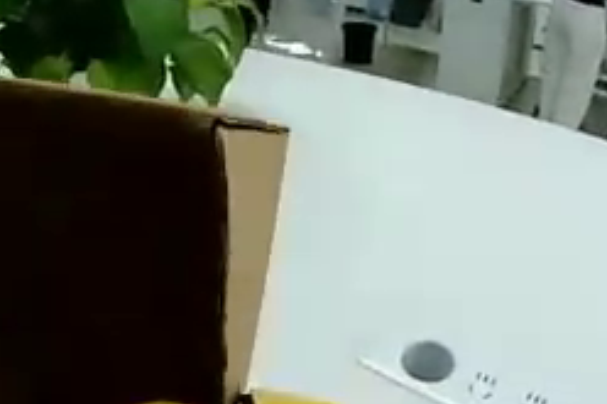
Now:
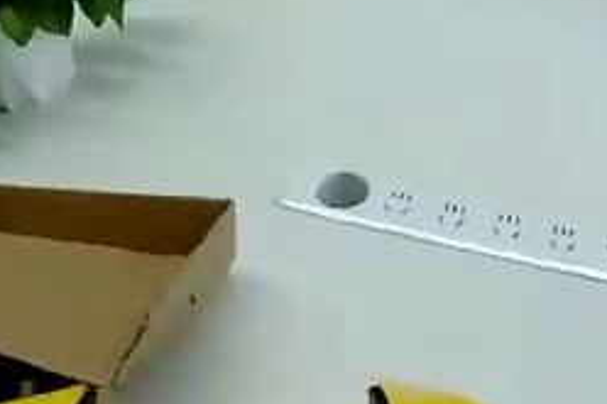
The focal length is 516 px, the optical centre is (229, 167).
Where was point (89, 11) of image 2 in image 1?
[181, 84]
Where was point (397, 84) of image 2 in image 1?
[488, 246]
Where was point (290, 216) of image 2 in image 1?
[372, 380]
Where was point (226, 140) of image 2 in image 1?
[307, 273]
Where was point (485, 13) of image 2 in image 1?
[574, 179]
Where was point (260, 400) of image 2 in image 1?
out of view
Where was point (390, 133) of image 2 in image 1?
[479, 302]
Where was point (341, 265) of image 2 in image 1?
out of view
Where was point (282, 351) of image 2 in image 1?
out of view
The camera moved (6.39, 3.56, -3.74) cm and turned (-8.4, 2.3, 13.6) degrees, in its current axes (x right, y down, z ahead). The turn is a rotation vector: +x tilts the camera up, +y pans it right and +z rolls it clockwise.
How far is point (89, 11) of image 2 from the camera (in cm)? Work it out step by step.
In image 1: (181, 84)
Lens distortion: too large to triangulate
Depth ≈ 60.2 cm
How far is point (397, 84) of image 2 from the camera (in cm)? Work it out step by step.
In image 1: (488, 246)
Lens distortion: too large to triangulate
Depth ≈ 49.5 cm
